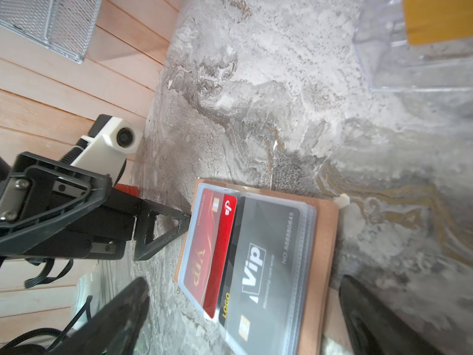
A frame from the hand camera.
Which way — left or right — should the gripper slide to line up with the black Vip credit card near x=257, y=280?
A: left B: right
B

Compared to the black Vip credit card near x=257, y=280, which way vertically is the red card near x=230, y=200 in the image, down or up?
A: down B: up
B

